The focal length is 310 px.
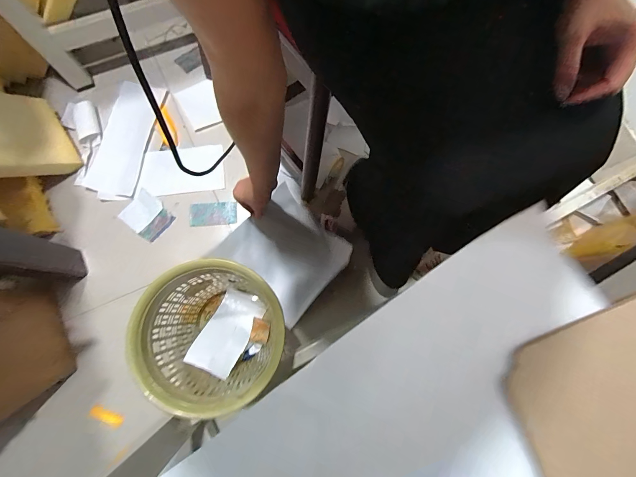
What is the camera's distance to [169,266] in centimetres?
80.6

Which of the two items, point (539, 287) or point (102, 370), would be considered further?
point (102, 370)

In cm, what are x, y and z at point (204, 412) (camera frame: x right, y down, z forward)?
(-18.6, 28.4, 50.4)

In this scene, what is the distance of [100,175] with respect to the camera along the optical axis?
83.5 cm

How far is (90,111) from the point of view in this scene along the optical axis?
0.875 m

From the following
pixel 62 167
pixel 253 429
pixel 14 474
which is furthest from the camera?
pixel 62 167

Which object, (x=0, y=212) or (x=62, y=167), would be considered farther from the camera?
(x=62, y=167)

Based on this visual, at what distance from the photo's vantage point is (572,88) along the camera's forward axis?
340mm

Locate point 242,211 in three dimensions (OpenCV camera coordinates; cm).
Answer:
(-20.7, -7.3, 84.7)

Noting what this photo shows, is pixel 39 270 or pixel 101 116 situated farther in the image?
pixel 101 116

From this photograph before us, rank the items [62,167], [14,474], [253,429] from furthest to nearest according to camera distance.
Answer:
[62,167]
[14,474]
[253,429]

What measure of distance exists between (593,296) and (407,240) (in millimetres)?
510

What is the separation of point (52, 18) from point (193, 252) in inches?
25.18

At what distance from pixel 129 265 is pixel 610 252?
1.183 metres

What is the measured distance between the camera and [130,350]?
500 millimetres

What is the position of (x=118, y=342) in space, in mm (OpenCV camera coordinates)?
(-489, 255, 755)

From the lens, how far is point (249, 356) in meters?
0.764

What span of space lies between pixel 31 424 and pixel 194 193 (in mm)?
647

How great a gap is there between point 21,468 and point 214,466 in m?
0.907

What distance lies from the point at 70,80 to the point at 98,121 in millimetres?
133

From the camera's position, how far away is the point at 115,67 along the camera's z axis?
3.000 feet

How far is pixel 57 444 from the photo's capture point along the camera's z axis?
69.0 centimetres

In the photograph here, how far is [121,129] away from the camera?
0.876 metres
